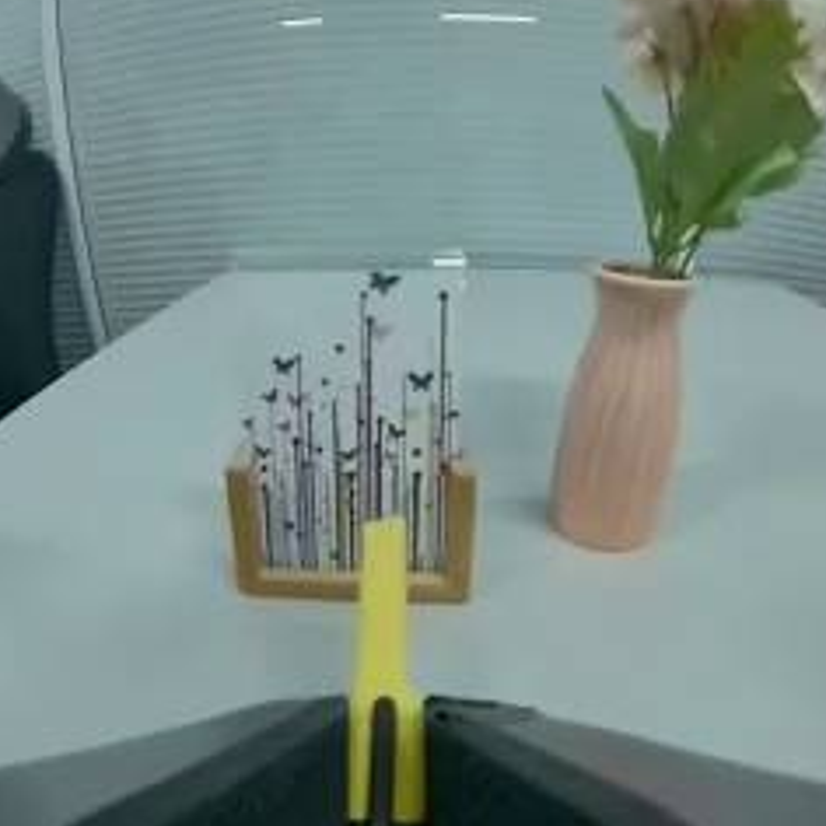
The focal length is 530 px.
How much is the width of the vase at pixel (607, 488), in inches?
About 2.0 in.
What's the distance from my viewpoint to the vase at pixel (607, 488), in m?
About 0.232 m.
